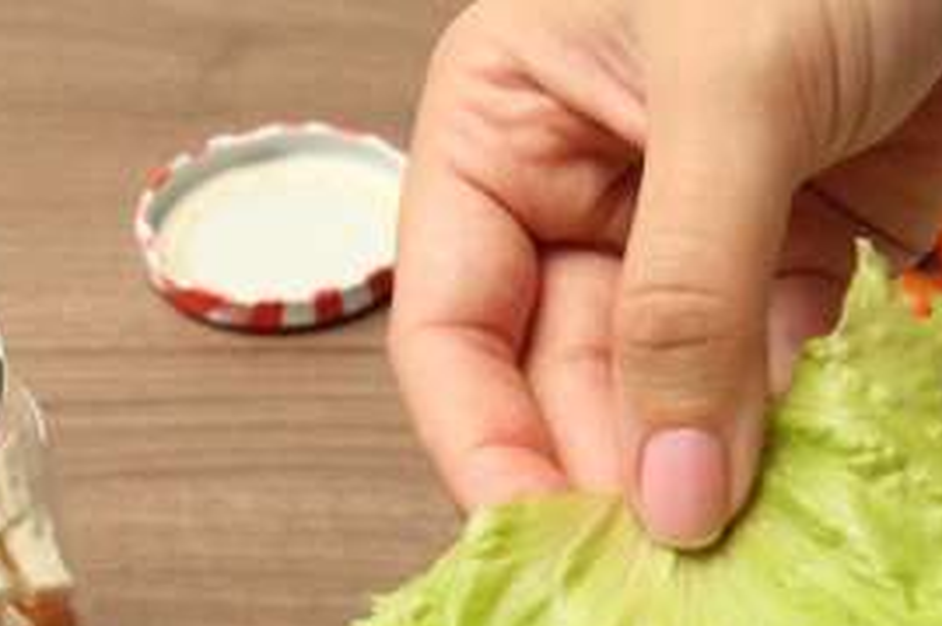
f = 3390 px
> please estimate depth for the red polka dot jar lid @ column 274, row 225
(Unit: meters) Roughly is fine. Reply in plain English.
From the viewpoint of this photo, the red polka dot jar lid @ column 274, row 225 is 0.76 m away.
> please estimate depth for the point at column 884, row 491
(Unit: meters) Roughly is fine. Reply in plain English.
From the viewpoint of this photo, the point at column 884, row 491 is 0.56 m away.
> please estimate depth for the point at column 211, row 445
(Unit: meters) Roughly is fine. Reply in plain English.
From the viewpoint of this photo, the point at column 211, row 445 is 0.72 m away.
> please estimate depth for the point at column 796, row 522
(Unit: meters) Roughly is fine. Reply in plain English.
From the viewpoint of this photo, the point at column 796, row 522 is 0.57 m away.
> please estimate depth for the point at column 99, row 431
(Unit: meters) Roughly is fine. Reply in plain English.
From the viewpoint of this photo, the point at column 99, row 431 is 0.72 m away.
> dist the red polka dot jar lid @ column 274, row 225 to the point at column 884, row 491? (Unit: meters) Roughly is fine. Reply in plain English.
The distance from the red polka dot jar lid @ column 274, row 225 to the point at column 884, row 491 is 0.25 m.
